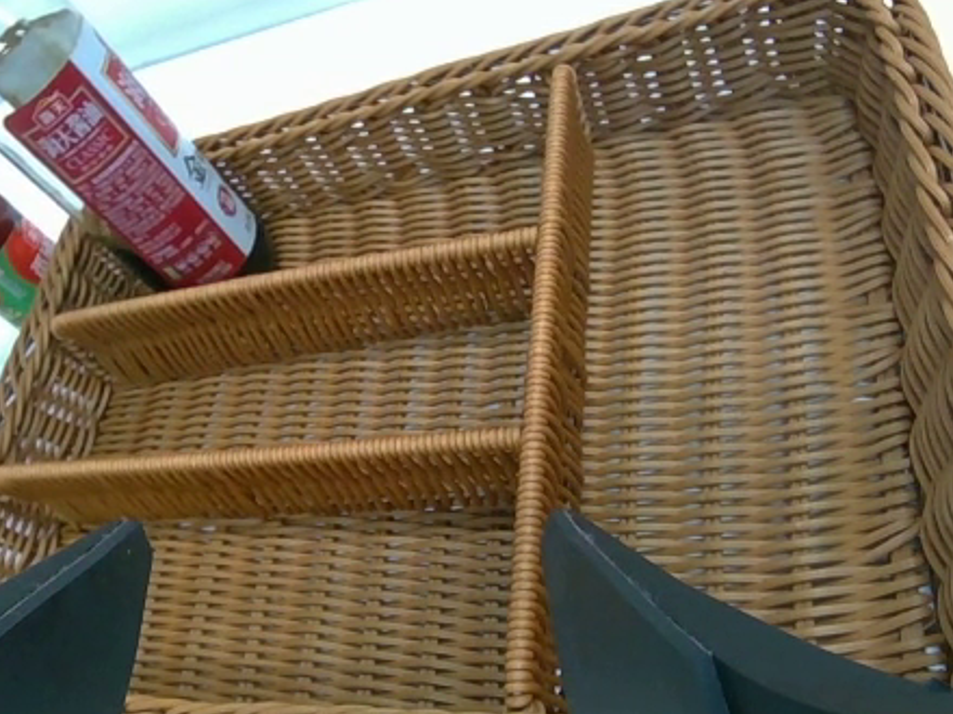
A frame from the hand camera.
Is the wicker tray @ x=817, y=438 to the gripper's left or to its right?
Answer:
right
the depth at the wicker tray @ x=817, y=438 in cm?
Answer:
roughly 28.1 cm
